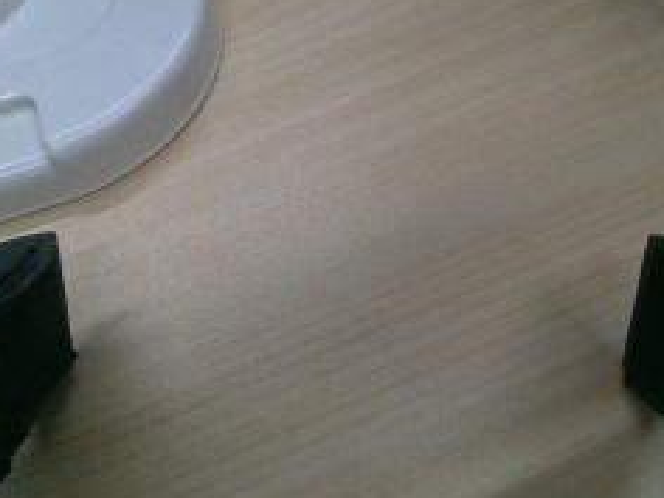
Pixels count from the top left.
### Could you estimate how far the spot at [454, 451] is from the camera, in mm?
97 millimetres.

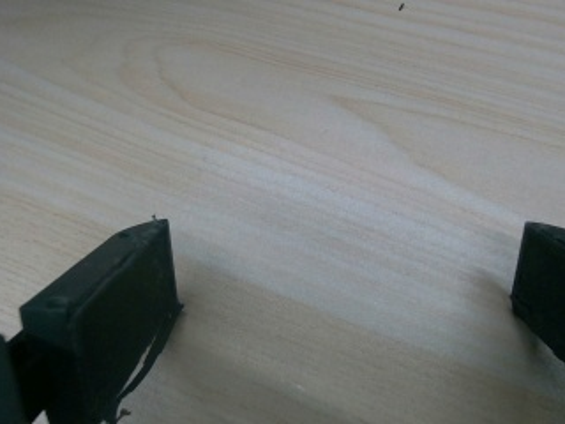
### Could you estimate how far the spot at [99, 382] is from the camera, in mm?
62 millimetres.

